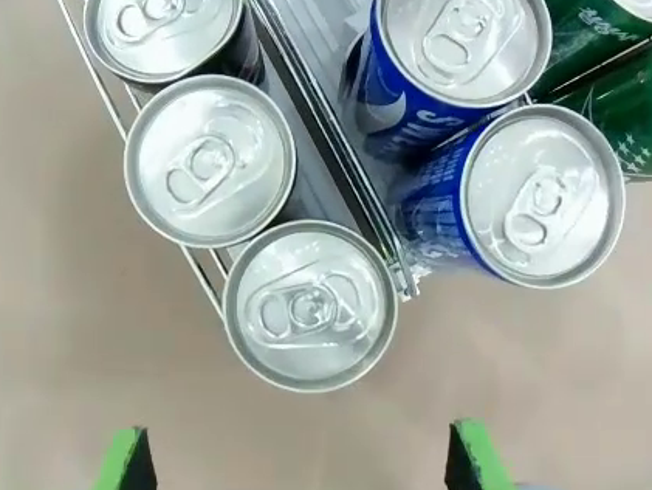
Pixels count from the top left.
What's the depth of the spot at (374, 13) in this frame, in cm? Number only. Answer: 14.7
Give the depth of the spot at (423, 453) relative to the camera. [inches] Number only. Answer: 11.7
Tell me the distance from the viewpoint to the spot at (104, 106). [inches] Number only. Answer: 11.1
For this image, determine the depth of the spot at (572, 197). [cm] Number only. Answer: 14.9
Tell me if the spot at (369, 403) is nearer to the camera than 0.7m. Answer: Yes
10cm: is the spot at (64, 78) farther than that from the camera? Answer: Yes
